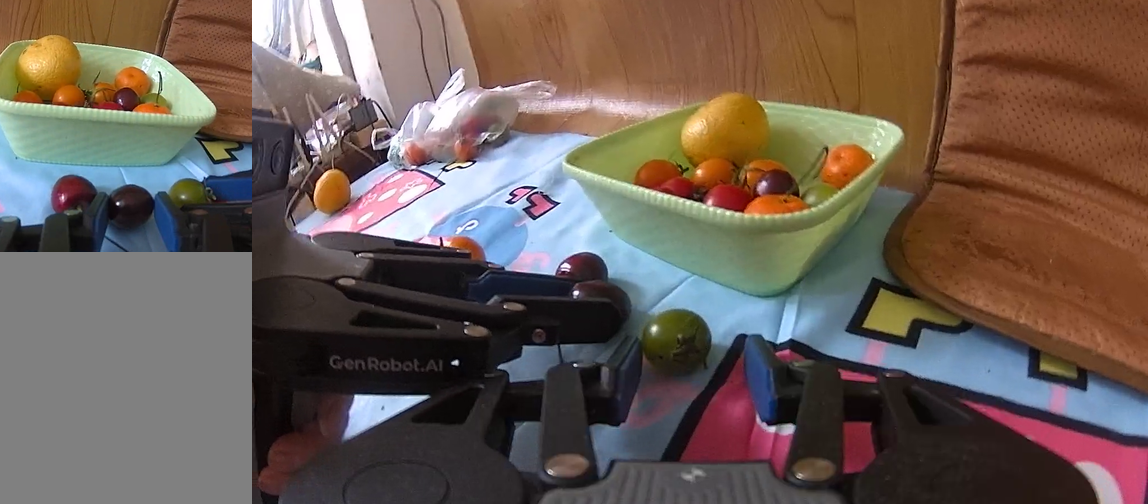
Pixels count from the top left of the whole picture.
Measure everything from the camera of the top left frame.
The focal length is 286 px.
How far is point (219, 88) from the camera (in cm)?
38.8
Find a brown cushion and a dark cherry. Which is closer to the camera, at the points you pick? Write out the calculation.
Brown cushion: pixel (251, 42), depth ≈ 39.5 cm
Dark cherry: pixel (131, 205), depth ≈ 14.7 cm
Compare the depths: 14.7 < 39.5
Closer to the camera: dark cherry
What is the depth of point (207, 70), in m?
0.399
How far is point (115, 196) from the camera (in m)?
0.150
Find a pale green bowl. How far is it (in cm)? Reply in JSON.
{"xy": [91, 138], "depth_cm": 18.6}
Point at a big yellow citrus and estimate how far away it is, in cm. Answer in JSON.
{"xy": [49, 65], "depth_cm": 24.1}
